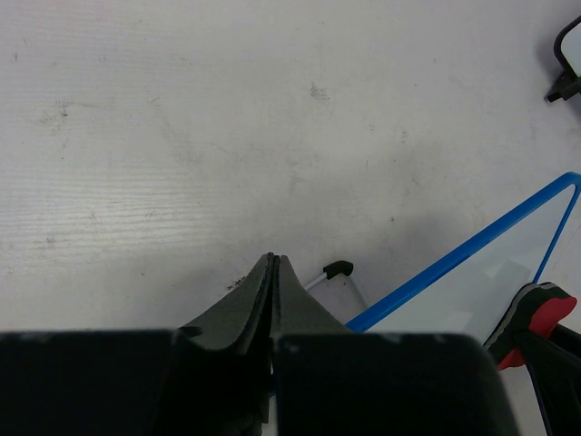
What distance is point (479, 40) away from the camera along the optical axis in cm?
38.0

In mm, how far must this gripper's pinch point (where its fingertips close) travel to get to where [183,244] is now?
132

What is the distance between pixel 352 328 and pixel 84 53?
253mm

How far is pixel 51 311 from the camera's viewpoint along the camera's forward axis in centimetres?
22.9

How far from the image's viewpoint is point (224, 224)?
0.892 feet

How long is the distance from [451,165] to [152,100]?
11.09 inches

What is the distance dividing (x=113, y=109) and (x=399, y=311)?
0.229 metres

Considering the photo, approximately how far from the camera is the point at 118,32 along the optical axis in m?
0.253

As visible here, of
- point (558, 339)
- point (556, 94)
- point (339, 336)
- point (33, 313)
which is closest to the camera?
point (339, 336)

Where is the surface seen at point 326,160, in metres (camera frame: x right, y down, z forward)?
(0.032, -0.053, 0.306)

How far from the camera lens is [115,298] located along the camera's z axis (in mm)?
243

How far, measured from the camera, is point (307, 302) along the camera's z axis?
93 millimetres

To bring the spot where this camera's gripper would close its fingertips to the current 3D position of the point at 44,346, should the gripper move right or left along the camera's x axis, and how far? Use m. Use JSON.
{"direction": "left", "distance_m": 0.017}

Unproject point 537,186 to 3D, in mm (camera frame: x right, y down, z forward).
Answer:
(281, -40, 398)

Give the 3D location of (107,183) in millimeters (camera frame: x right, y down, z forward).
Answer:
(-125, -26, 245)

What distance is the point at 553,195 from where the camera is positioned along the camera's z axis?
0.187 metres

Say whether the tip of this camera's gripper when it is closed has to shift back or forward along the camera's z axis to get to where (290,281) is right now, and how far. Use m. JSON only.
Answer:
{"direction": "back", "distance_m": 0.039}

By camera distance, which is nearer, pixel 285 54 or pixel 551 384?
pixel 551 384

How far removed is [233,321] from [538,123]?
46.2 centimetres

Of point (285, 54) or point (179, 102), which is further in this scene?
point (285, 54)

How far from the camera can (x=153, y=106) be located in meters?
0.259

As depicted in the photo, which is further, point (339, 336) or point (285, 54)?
point (285, 54)

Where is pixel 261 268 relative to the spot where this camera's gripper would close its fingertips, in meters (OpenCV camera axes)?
(-0.004, -0.001, -0.025)

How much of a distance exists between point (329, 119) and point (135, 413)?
0.996 ft

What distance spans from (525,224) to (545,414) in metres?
0.142

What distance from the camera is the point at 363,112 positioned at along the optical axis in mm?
323

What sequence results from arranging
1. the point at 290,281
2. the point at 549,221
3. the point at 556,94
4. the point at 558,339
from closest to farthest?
the point at 290,281 < the point at 549,221 < the point at 558,339 < the point at 556,94
